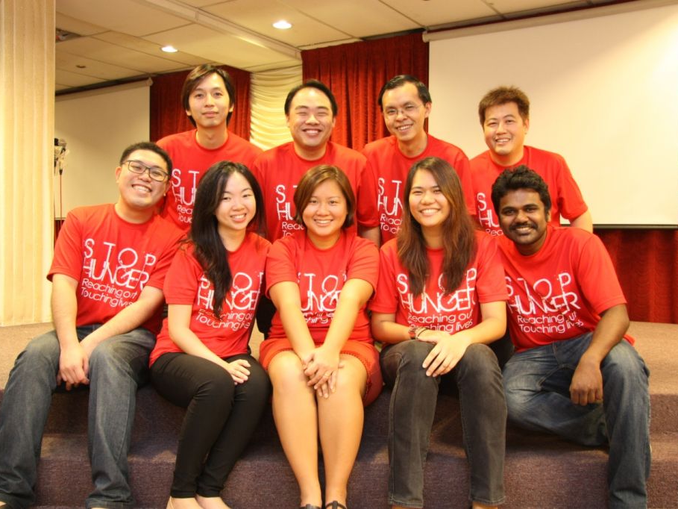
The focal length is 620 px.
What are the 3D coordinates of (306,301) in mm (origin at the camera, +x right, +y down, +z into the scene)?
(-113, 161, 2143)

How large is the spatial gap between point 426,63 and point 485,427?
4.42m

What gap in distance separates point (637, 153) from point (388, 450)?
3.72 meters

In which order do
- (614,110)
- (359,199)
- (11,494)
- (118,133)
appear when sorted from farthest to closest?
(118,133)
(614,110)
(359,199)
(11,494)

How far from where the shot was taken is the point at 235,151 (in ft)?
8.91

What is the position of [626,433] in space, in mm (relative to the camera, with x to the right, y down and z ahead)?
(856, 533, 1863)

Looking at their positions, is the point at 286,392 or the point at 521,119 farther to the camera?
the point at 521,119

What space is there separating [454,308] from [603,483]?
739 mm

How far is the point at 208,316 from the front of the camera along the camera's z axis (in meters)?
2.12

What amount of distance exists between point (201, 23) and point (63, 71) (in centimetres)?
265

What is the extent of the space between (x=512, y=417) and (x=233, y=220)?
1153mm

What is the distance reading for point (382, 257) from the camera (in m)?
2.20

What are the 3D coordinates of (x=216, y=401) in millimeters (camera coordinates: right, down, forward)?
(-372, 447, 1880)

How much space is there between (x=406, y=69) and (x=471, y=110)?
31.6 inches

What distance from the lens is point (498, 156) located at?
8.93 feet

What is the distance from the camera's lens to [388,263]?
2.16 m

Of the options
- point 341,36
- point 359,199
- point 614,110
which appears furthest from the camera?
point 341,36

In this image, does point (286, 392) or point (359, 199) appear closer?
point (286, 392)

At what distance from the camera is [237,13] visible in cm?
509

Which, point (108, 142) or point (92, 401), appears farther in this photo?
point (108, 142)

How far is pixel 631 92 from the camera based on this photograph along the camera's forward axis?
468 cm

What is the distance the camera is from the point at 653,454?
84.6 inches

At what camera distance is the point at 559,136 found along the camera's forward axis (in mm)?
4990
